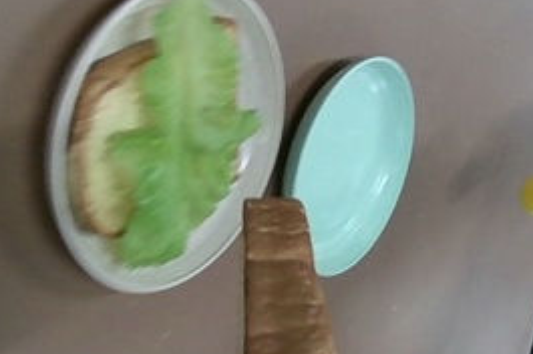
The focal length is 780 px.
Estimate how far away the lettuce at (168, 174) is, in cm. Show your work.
Real span ~ 15.7 cm
Endpoints: (134, 267), (223, 29)
Span in the image = sqrt((223 - 134)**2 + (267 - 29)**2) = 254 px
Distance from the camera = focal length * real span / span in the image = 780 * 15.7 / 254 = 48.2 cm
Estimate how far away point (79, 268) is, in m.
0.480
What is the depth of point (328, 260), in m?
0.738
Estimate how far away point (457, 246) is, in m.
1.101
